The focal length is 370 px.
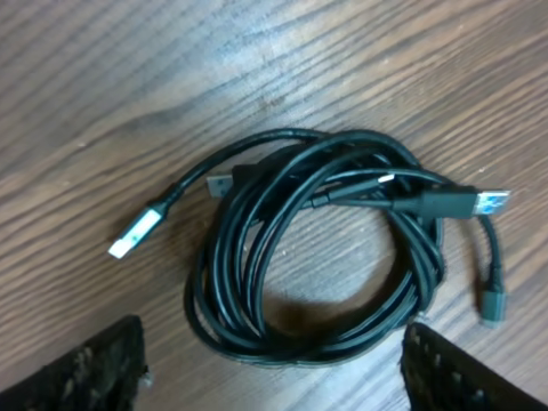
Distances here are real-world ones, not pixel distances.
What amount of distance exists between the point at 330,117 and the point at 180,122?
0.07 metres

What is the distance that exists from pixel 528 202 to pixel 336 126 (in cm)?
11.5

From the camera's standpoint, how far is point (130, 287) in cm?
17.9

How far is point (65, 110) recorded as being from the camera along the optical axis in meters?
0.16

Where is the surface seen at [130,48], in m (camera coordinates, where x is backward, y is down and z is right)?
(-0.161, -0.068, -0.062)

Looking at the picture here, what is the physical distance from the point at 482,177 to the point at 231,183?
0.13 metres

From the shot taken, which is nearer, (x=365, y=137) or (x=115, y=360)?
(x=115, y=360)

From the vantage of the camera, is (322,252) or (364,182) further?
(322,252)

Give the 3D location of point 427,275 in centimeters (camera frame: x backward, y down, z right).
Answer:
(-18.6, 3.6, 7.8)

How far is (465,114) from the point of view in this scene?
0.18 m

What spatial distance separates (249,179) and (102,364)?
9.7 centimetres

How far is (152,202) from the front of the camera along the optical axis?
0.560 feet

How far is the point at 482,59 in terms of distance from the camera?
18.1 cm

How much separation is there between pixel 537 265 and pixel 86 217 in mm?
238

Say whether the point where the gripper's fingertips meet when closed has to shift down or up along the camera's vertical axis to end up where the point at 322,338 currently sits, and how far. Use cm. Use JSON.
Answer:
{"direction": "down", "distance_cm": 3.3}

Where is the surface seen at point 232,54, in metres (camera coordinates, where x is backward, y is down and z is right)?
(-0.166, -0.068, -0.019)

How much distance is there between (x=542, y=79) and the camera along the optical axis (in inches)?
7.33

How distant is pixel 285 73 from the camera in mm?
171

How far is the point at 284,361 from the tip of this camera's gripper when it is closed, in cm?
8.5

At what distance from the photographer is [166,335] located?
18.6 centimetres

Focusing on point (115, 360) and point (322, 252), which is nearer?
point (115, 360)

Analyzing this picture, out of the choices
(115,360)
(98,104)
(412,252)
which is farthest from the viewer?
(412,252)

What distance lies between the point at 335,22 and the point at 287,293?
133 mm

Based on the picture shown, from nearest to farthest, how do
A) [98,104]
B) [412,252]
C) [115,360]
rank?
1. [115,360]
2. [98,104]
3. [412,252]

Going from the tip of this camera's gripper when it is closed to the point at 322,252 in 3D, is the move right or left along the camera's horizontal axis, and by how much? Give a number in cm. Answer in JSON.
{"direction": "right", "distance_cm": 2.4}

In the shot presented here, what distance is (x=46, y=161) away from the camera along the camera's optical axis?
16.5 centimetres

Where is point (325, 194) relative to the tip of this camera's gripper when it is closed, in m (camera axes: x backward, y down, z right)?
(-0.071, -0.039, 0.023)
